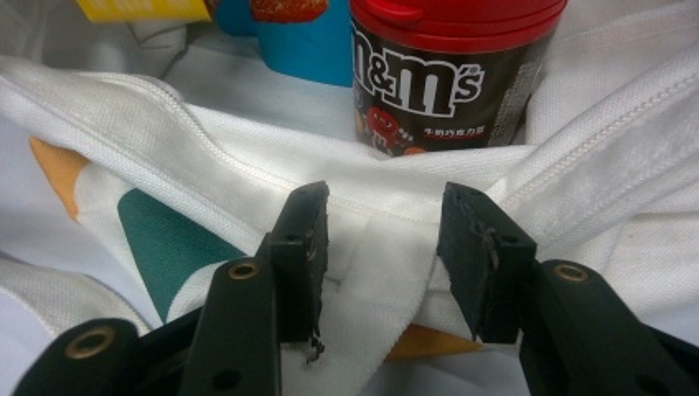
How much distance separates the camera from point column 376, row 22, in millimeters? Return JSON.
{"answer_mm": 95}

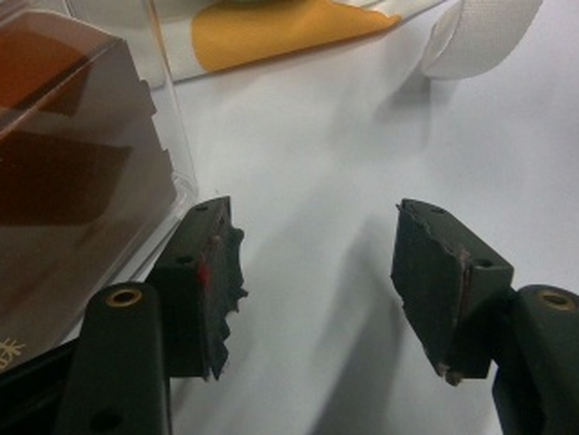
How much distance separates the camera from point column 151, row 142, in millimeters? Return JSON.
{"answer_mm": 100}

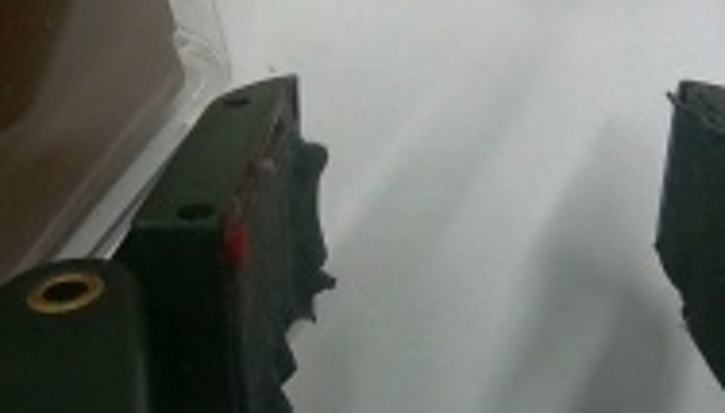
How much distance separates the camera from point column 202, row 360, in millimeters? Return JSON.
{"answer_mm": 66}

